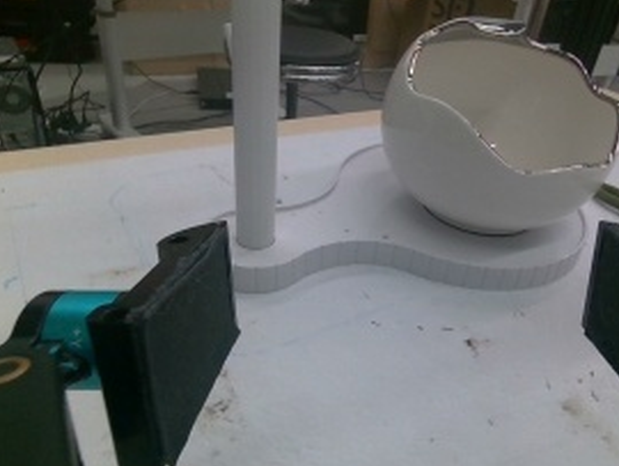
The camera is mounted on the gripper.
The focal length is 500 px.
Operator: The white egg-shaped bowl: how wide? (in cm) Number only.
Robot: 12.3
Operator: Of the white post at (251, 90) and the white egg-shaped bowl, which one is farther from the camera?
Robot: white egg-shaped bowl
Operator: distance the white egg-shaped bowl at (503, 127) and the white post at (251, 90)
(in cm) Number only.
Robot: 19.2
